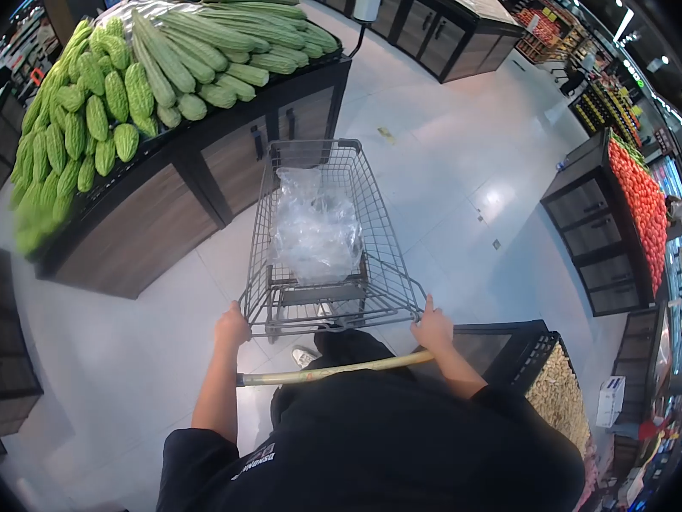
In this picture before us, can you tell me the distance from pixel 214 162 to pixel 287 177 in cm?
30.7

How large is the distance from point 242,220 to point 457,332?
1274 millimetres

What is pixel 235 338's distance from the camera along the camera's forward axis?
1.650 ft

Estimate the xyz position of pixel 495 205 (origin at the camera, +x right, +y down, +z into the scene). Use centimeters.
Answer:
(117.0, -37.9, 170.4)

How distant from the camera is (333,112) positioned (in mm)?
1109

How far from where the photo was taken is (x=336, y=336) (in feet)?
2.67

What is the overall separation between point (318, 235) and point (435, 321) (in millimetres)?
539

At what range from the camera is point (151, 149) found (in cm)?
62.2

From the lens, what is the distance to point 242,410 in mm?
1207

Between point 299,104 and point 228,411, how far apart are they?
105.5cm

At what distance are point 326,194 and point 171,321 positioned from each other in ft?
3.94

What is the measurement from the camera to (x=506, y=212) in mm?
1699

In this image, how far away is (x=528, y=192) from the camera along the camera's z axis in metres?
1.80

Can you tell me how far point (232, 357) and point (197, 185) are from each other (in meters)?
0.76

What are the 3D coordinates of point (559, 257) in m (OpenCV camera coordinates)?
(1.905, 0.018, 1.686)

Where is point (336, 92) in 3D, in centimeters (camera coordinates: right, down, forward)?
(-1.6, -72.2, 99.5)

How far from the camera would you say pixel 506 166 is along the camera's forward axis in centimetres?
184.8

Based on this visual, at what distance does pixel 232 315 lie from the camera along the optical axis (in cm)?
54.2
